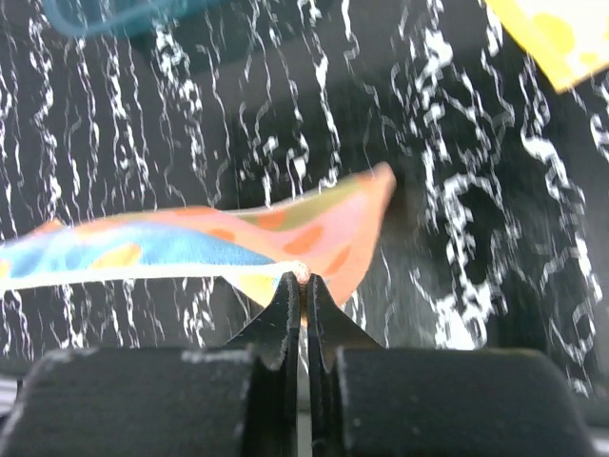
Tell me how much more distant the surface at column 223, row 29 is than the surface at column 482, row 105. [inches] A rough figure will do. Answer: 4 in
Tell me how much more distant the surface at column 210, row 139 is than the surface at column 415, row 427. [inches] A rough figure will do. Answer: 18 in
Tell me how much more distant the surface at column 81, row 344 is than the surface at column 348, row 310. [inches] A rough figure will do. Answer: 7 in
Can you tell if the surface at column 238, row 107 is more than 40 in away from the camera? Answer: No
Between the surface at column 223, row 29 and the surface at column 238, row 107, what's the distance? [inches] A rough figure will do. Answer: 4 in
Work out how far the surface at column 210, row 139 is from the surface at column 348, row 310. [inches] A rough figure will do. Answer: 11 in
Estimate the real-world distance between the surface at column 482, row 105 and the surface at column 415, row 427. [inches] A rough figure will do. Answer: 16 in
